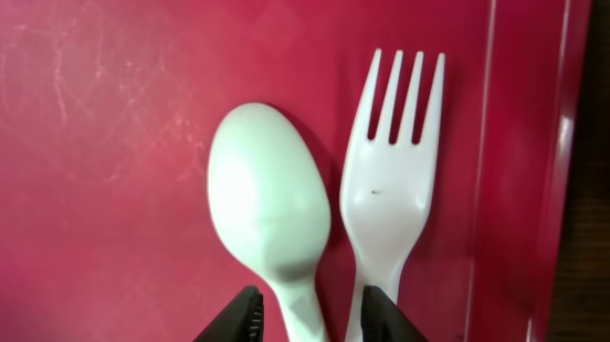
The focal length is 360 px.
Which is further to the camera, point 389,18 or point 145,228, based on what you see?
point 145,228

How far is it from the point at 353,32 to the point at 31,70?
9.7 centimetres

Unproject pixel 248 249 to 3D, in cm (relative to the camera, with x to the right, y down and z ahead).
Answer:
(-1.6, 2.3, 10.4)

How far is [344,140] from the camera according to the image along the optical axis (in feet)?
0.34

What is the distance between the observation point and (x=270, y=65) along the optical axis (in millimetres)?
101

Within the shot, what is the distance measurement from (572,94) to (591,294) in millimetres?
65

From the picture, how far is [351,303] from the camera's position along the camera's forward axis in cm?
11.1

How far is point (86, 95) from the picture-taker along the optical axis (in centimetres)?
10.9

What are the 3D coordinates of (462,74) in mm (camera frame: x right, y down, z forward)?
(43, -26, 96)

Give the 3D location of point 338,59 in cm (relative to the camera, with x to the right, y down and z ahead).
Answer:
(0.9, -3.1, 9.9)

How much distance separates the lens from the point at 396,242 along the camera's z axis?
0.10m

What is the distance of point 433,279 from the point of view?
0.11m

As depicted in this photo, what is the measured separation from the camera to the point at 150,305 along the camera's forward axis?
12.2 centimetres

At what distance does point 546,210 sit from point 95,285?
0.462ft

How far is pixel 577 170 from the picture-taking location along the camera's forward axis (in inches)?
3.89

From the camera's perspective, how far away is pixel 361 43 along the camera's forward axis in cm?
9.7

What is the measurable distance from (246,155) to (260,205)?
0.048 ft

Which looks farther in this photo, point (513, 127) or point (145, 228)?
point (145, 228)

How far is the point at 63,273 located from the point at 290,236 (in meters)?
0.08

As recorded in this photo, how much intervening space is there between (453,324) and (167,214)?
0.10 meters
